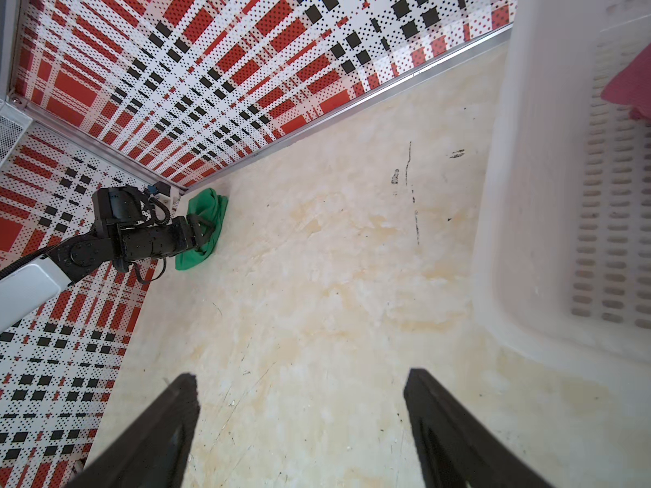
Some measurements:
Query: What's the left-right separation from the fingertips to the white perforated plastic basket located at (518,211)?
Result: Roughly 14.9cm right.
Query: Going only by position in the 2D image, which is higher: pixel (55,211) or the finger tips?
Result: Pixel (55,211) is higher in the 2D image.
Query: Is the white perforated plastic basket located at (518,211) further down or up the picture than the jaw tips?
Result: The white perforated plastic basket located at (518,211) is further up in the picture.
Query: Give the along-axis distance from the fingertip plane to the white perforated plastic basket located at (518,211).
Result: Approx. 11.0cm.
